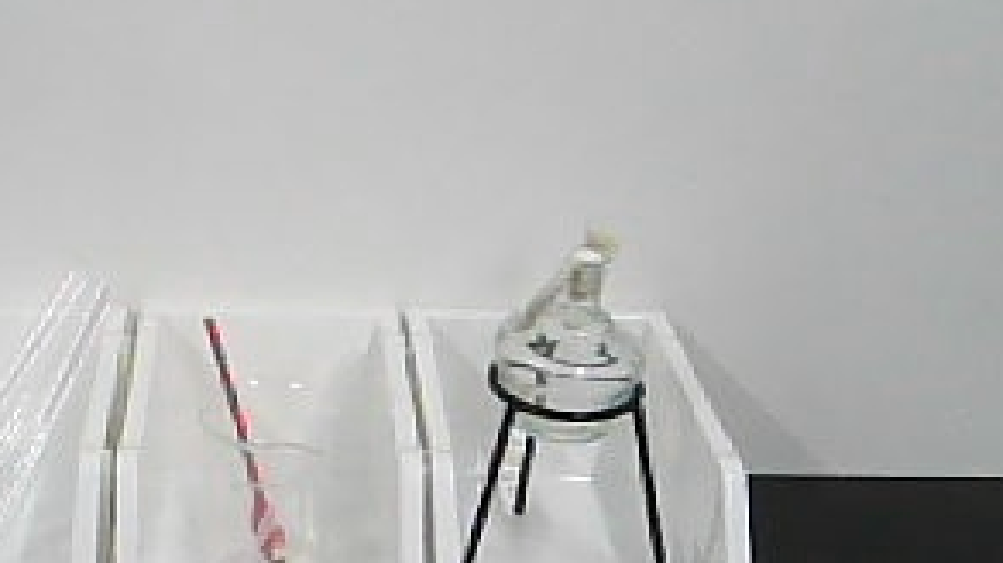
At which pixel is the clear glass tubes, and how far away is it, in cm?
(22, 434), 99.5 cm
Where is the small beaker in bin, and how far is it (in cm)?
(231, 544), 97.1 cm
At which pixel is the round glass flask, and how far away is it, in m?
(568, 369), 0.915 m
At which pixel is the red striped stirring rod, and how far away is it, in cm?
(273, 537), 96.3 cm
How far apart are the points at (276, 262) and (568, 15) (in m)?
0.219
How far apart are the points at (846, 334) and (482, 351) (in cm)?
22.3
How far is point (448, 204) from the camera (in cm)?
98.3
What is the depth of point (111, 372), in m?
0.964
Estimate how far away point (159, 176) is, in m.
0.981
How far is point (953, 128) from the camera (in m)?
0.968
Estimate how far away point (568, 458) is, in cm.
103.0
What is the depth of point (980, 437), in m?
1.050
